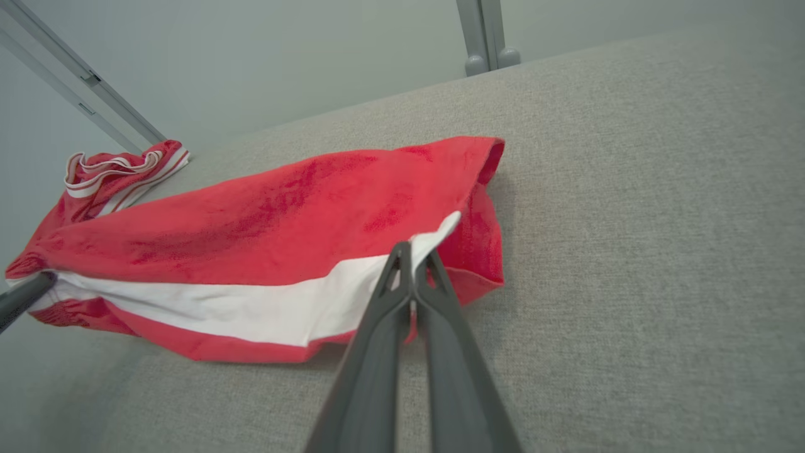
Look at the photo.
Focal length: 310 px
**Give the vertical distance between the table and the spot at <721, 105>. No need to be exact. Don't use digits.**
Zero centimetres

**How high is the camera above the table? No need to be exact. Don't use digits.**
Sixteen centimetres

